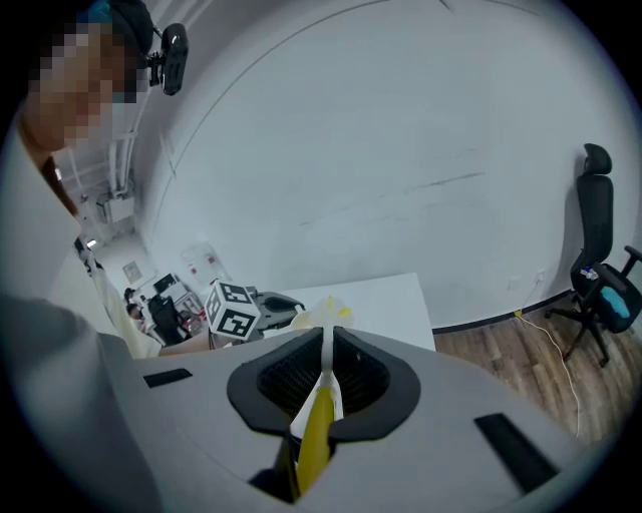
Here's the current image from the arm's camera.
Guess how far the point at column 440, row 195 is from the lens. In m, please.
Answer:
0.582 meters
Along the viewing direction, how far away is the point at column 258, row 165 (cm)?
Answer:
78.3 centimeters
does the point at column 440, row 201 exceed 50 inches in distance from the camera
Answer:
no
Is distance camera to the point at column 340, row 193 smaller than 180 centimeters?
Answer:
yes
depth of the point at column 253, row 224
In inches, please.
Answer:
39.5 inches
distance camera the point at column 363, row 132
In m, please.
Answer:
0.563 meters
